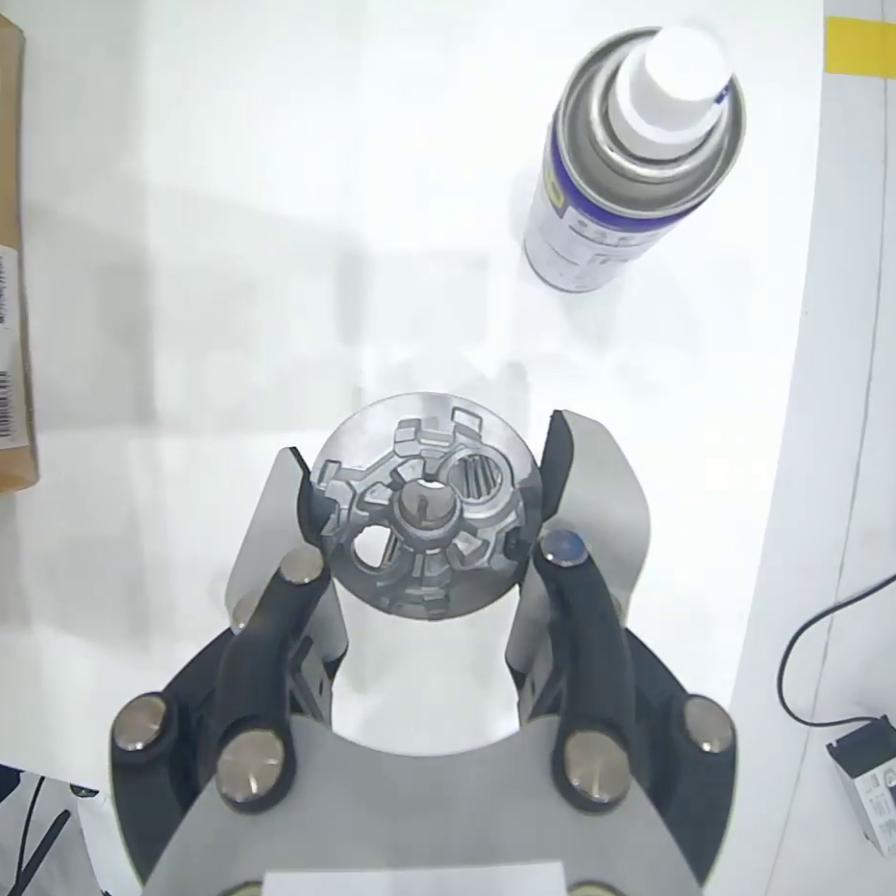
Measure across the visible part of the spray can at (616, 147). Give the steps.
Physical span ≈ 4.3 cm
Endpoints: (565, 88), (680, 221)
Span in the image = √((680 − 565)² + (221 − 88)²) = 176 px
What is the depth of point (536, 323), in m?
0.206
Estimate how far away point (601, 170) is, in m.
0.107
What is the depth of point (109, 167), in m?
0.217
